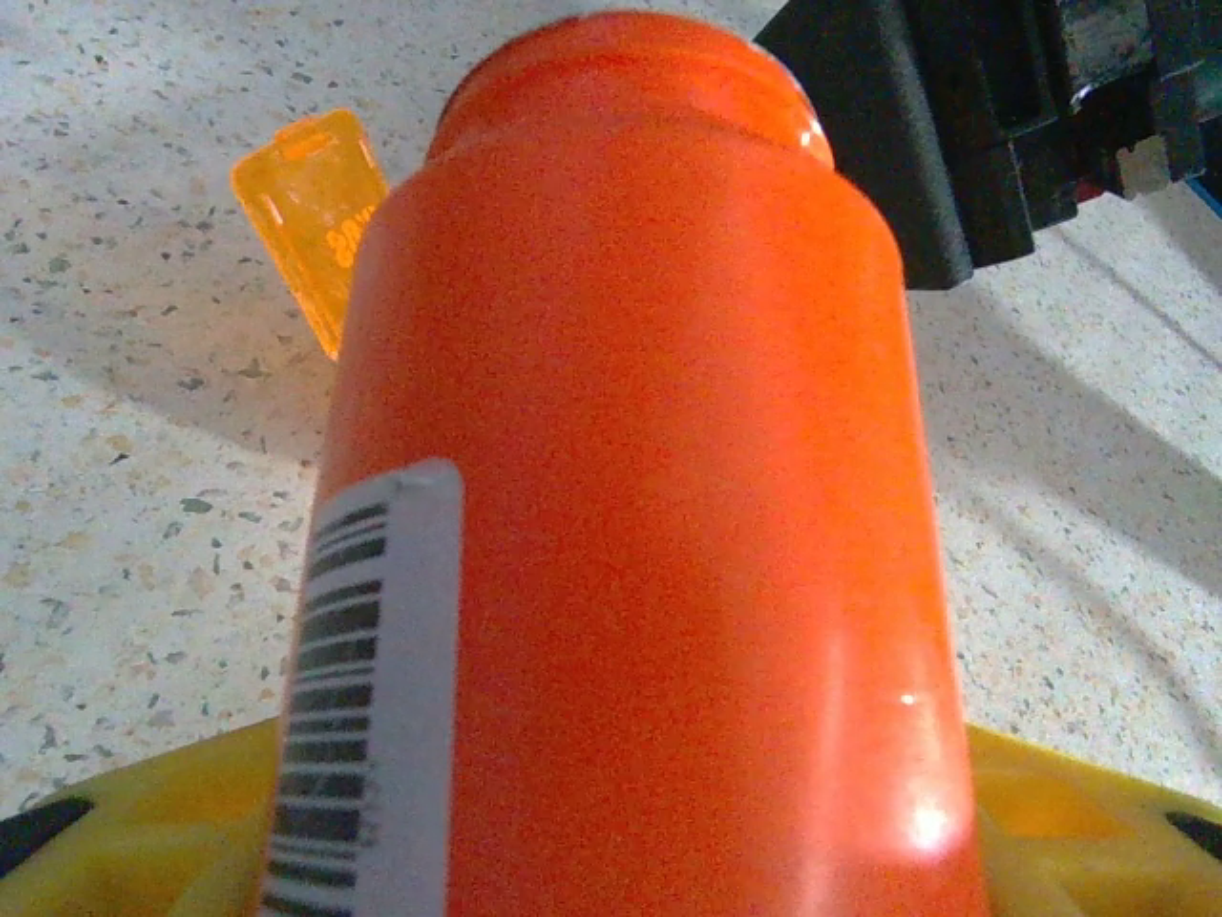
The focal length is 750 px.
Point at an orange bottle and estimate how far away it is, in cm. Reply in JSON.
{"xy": [625, 325], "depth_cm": 4.8}
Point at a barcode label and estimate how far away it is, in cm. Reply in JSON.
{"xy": [358, 845], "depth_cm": 4.4}
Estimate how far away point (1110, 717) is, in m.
0.217
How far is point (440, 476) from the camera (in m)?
0.048
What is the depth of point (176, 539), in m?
0.134
